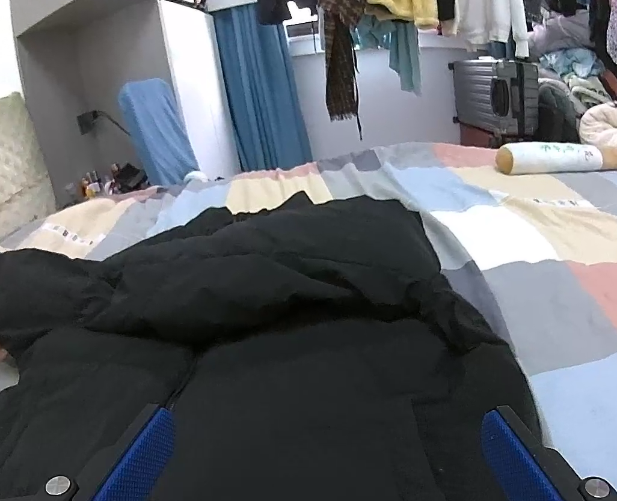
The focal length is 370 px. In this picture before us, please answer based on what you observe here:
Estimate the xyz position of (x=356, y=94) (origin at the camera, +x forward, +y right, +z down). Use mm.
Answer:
(1380, 183, -633)

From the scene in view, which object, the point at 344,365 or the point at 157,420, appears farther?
the point at 344,365

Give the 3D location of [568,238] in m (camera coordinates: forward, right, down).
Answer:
(0.475, 0.404, -0.033)

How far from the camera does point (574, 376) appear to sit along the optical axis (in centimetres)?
26.0

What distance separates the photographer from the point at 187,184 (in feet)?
3.187

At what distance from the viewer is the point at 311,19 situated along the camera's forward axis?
1901mm

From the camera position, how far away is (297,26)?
1927 mm

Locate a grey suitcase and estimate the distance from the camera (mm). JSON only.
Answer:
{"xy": [502, 93], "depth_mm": 1540}

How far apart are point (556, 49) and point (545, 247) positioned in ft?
5.999

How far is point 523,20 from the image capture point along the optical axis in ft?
3.238

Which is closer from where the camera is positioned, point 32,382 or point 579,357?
point 579,357

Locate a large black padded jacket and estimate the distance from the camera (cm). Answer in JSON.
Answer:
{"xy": [303, 357], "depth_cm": 29.1}

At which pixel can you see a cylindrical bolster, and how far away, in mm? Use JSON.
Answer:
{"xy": [556, 159], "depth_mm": 709}

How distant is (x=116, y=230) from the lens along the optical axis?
779mm

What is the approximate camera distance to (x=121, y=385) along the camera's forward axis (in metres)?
0.288

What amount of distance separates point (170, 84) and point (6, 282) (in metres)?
1.134

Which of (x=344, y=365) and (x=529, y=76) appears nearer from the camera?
(x=344, y=365)

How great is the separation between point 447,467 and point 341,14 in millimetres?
1230

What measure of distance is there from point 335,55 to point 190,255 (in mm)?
1233

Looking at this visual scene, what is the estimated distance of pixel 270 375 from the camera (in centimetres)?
27.8
